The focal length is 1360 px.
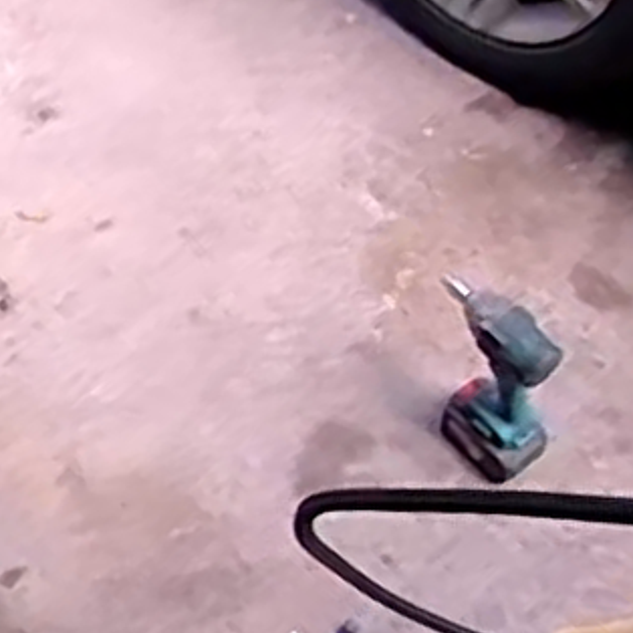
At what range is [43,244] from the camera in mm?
2037

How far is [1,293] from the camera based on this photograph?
1.982 metres

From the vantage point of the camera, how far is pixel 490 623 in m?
1.699

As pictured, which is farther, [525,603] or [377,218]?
[377,218]

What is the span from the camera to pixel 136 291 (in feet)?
6.392

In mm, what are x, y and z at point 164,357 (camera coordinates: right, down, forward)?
(-211, 58, 1892)

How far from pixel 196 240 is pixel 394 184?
13.97 inches

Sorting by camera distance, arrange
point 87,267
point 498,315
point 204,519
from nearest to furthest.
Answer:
point 498,315, point 204,519, point 87,267

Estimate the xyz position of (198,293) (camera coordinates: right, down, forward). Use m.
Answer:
(-0.166, -0.032, 1.926)

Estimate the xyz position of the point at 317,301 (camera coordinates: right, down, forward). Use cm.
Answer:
(0.2, -2.1, 197.4)

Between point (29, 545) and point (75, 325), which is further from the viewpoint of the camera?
point (75, 325)

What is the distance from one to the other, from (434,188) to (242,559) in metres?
0.738

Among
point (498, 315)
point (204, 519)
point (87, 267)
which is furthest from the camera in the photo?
point (87, 267)

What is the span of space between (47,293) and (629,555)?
2.963 feet

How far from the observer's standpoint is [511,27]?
7.168 ft

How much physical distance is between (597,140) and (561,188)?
0.122m

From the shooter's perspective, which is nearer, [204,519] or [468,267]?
[204,519]

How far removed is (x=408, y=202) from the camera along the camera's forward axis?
6.971 feet

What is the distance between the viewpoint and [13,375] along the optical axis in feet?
6.217

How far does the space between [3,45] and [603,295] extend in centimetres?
105.9

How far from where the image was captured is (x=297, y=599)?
5.414 feet

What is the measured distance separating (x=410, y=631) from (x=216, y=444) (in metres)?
0.401

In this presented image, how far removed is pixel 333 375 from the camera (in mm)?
1875
